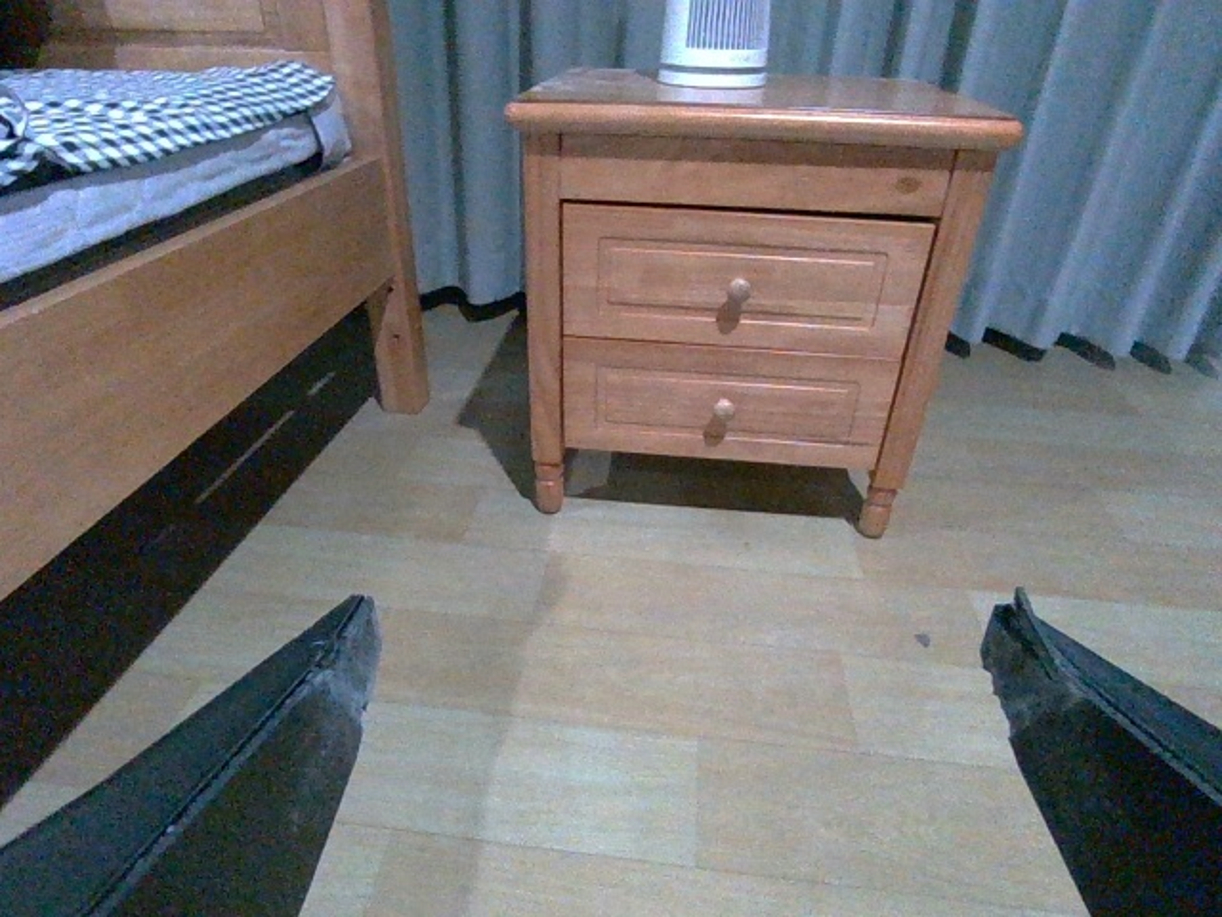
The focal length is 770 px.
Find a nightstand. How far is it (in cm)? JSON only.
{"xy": [749, 256], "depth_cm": 77.1}
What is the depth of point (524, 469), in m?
1.058
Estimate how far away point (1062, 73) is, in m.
1.089
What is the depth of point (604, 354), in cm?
84.1
